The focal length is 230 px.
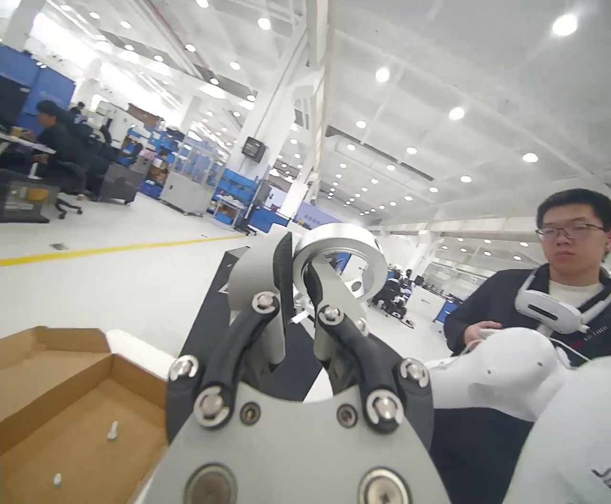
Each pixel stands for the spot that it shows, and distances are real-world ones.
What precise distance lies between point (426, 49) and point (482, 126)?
75.20 inches

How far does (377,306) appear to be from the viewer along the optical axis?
5.680m

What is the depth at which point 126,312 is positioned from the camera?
1738 mm

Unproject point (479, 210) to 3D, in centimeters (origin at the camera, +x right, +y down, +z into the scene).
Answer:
(543.8, -134.8, 661.4)

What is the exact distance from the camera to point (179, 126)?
661.9 centimetres

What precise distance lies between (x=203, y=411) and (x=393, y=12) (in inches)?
216.01

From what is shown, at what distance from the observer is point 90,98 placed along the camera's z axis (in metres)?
5.223

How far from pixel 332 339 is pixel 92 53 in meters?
9.516

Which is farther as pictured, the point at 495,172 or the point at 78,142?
the point at 495,172

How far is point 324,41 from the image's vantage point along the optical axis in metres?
4.509

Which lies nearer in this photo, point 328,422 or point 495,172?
point 328,422

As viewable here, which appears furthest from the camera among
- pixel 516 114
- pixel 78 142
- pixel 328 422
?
pixel 516 114

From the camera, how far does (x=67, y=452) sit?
32.3 centimetres

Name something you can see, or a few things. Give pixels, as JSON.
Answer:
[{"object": "silver metal ring", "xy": [339, 253]}]

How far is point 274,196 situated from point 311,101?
2991mm

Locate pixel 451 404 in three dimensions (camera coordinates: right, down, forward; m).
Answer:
(0.286, 0.280, 0.405)

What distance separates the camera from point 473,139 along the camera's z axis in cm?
472.0

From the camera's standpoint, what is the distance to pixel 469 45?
322.1cm
